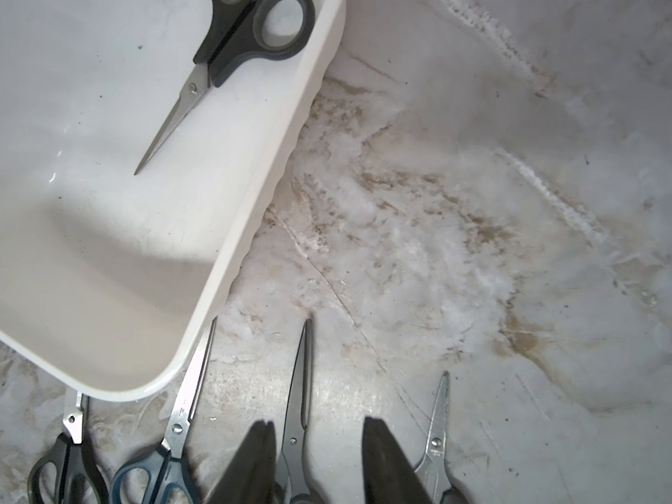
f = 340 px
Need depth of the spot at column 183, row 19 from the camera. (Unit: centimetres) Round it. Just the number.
19
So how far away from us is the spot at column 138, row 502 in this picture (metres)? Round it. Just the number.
0.26
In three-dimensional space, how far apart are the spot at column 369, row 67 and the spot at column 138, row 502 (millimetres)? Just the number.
330
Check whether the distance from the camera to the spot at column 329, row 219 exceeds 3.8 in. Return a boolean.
true
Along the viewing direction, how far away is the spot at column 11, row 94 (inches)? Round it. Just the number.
7
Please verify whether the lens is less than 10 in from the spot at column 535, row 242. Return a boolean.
true
